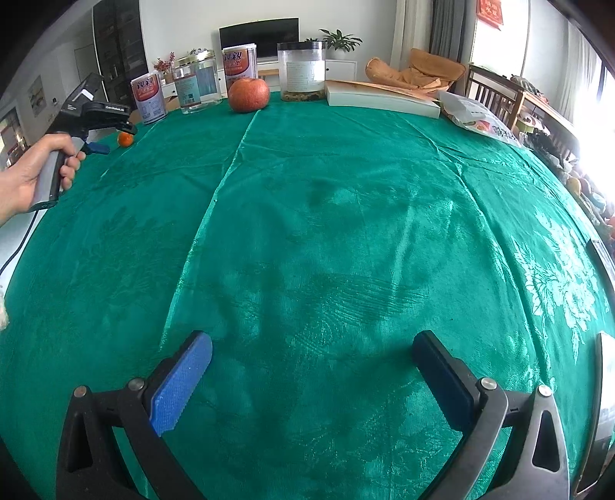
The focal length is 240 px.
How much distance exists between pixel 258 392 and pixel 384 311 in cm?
7.6

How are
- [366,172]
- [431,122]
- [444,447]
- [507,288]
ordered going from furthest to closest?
[431,122]
[366,172]
[507,288]
[444,447]

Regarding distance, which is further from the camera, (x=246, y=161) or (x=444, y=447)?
(x=246, y=161)

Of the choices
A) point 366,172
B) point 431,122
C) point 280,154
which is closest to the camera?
point 366,172

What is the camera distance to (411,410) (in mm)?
89

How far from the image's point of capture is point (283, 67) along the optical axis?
0.305m

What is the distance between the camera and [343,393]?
0.097 meters

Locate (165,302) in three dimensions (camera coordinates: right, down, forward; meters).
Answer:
(-0.089, 0.023, 0.124)

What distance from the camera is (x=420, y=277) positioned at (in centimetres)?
13.3

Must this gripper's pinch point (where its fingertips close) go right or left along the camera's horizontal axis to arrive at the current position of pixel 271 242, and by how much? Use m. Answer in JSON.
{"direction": "left", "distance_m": 0.027}

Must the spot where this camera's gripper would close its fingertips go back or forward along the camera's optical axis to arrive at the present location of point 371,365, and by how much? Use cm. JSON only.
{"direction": "back", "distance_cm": 2.5}

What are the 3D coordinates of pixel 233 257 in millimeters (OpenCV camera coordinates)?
(-49, -4, 143)

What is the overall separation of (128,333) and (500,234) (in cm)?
29.1

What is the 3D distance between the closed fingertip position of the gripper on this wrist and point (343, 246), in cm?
5.5

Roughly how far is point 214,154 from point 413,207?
8.37 inches

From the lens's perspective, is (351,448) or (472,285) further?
(472,285)

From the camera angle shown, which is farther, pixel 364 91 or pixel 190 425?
pixel 364 91

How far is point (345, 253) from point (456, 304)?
0.251ft

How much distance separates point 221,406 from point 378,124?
0.346 m

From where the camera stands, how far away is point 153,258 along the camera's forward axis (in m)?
0.143

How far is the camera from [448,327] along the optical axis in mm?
113

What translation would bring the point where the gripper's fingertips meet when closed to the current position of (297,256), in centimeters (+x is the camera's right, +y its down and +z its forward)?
(-1.0, -4.2, 1.4)

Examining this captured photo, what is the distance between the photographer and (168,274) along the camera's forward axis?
5.34 inches

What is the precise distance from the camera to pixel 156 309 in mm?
120

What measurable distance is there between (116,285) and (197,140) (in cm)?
22.2

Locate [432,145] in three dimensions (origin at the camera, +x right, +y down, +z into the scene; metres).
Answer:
(0.155, -0.153, 0.247)

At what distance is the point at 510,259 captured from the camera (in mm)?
140
